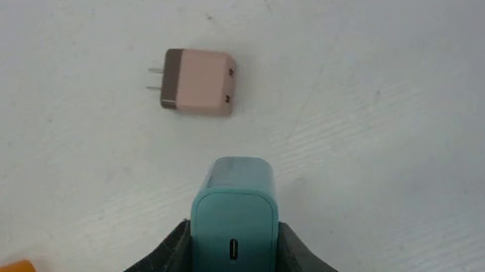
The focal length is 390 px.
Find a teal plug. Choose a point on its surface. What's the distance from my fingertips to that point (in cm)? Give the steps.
Where the fingertips would meet: pixel (234, 232), depth ≈ 14.9 cm
Teal plug: pixel (233, 204), depth ≈ 11.9 cm
Forward = object depth − fingertip depth = 11.9 − 14.9 = -3.0 cm
Right of the fingertips ≈ 0.0 cm
Down from the fingertips ≈ -1.2 cm
Straight-line distance = √(forward² + right² + down²) = √((-3.0)² + 0.0² + (-1.2)²) = 3.2 cm
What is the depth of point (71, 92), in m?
0.310
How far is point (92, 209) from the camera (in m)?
0.307
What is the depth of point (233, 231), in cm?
12.1
